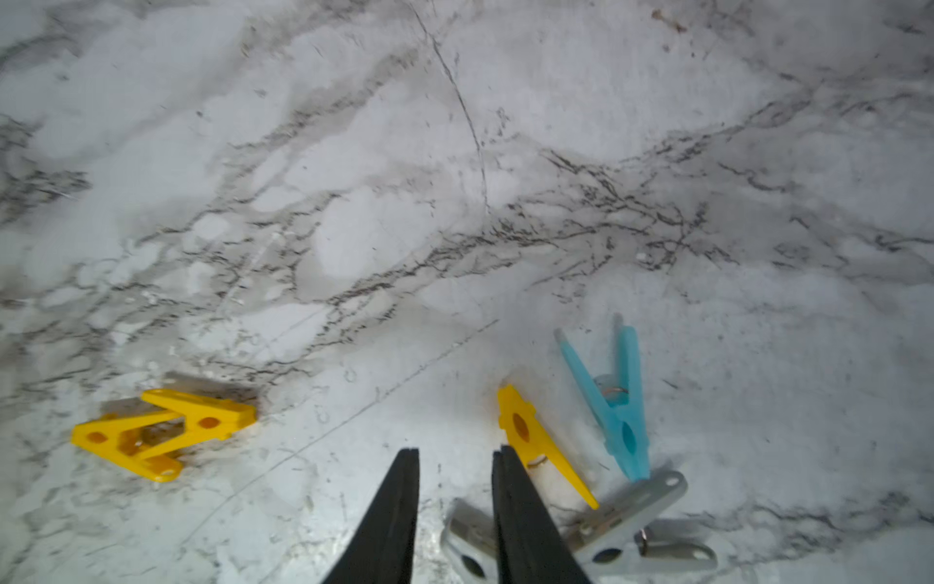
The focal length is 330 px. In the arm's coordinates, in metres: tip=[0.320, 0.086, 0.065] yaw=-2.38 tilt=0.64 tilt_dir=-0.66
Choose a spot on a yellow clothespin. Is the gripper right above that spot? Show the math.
Yellow clothespin: pixel (536, 445)
Where the gripper would land: (469, 424)
Offset right in the picture ≈ 0.028 m
Offset up in the picture ≈ -0.004 m
Picture right, in the arm's axes = (cos(yaw), sin(yaw)) = (cos(-2.38), sin(-2.38)) = (-0.724, -0.690)
Picture up, in the arm's axes = (-sin(yaw), cos(yaw)) = (0.690, -0.724)
Move = offset right * picture right + offset up * picture up = 0.028 * (-0.724, -0.690) + (-0.004) * (0.690, -0.724) = (-0.023, -0.016) m
Target = tip + move = (0.320, 0.086) + (-0.023, -0.016) = (0.297, 0.070) m
Length of the move = sqrt((-0.023)^2 + (-0.016)^2) = 0.028 m
Lined up (within 0.02 m)? 0.028 >= 0.02, so no
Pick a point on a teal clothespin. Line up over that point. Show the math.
Teal clothespin: pixel (619, 409)
Where the gripper would land: (469, 424)
Offset right in the picture ≈ 0.061 m
Offset up in the picture ≈ 0.010 m
Picture right, in the arm's axes = (cos(yaw), sin(yaw)) = (cos(-2.38), sin(-2.38)) = (-0.724, -0.690)
Picture up, in the arm's axes = (-sin(yaw), cos(yaw)) = (0.690, -0.724)
Move = offset right * picture right + offset up * picture up = 0.061 * (-0.724, -0.690) + 0.010 * (0.690, -0.724) = (-0.037, -0.049) m
Target = tip + move = (0.320, 0.086) + (-0.037, -0.049) = (0.283, 0.037) m
Length of the move = sqrt((-0.037)^2 + (-0.049)^2) = 0.061 m
Already lined up (within 0.02 m)? 0.061 >= 0.02, so no
